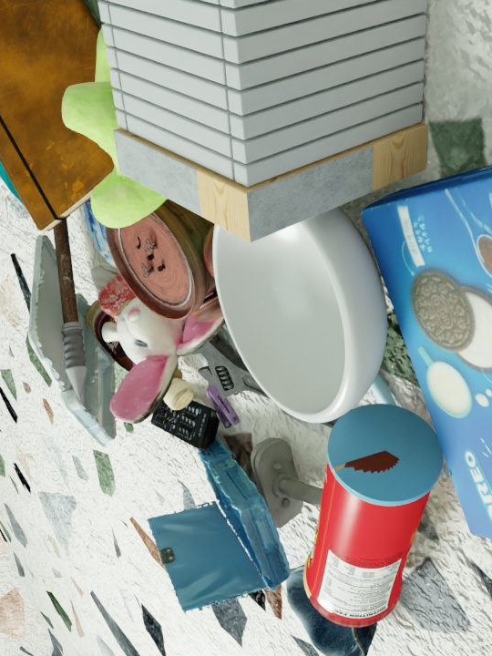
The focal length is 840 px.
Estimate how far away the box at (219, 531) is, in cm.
84.7
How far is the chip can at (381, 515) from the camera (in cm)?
66.1
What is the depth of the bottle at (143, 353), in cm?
95.2
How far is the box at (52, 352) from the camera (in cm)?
96.4
